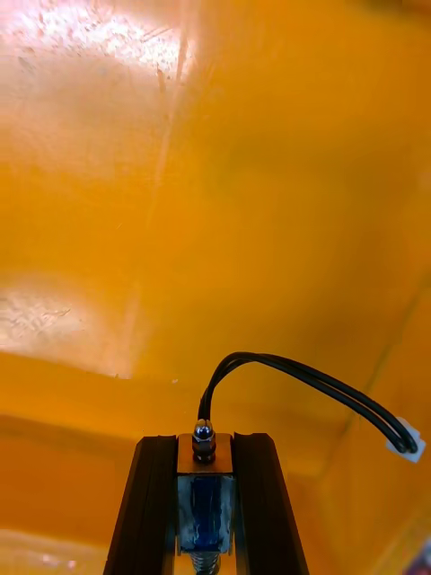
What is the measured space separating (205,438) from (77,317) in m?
0.14

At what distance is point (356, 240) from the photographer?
18.2 cm

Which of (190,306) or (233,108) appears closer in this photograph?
(233,108)

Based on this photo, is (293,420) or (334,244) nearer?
(334,244)

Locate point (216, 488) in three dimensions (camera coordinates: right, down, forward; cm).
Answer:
(0.2, 5.3, 8.8)

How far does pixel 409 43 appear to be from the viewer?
0.15 m

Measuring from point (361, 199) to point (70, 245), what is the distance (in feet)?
0.49

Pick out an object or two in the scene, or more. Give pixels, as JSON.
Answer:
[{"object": "black cable", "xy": [296, 370]}]

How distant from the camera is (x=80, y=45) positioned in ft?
0.50

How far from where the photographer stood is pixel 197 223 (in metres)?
0.18

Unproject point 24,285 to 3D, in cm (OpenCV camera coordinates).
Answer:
(-10.2, 0.4, 19.6)

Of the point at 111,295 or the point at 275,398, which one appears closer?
the point at 111,295

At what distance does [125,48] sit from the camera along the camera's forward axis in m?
0.15

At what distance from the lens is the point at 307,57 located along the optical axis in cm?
15.1

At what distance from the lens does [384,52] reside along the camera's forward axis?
15.0 centimetres

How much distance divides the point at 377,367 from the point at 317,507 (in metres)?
0.10

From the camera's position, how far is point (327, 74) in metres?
0.15

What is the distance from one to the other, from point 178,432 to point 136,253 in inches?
5.04
